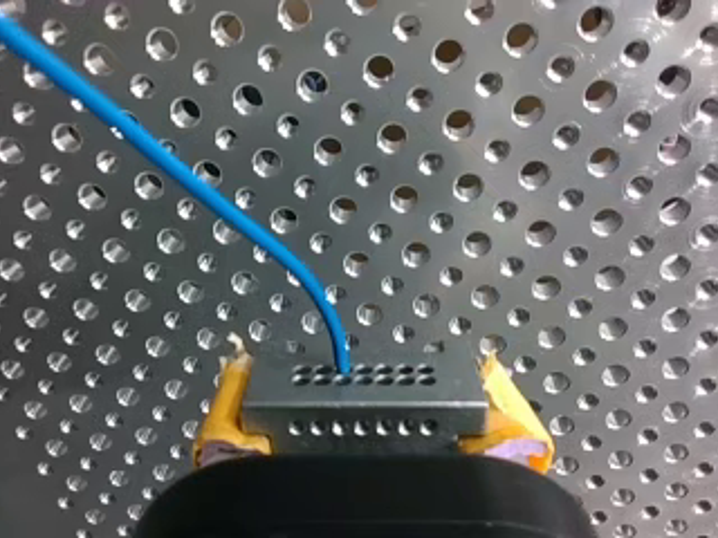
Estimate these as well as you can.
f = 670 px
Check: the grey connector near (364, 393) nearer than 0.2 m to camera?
Yes
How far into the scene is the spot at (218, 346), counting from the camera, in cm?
Approximately 24.6 cm.
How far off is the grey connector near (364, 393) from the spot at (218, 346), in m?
Best guess: 0.141 m.
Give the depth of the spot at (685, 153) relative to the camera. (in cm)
It's about 20.3 cm away.
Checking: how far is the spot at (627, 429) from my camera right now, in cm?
The camera is 25.1 cm from the spot at (627, 429).
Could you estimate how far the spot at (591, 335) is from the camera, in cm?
Depth: 23.3 cm.
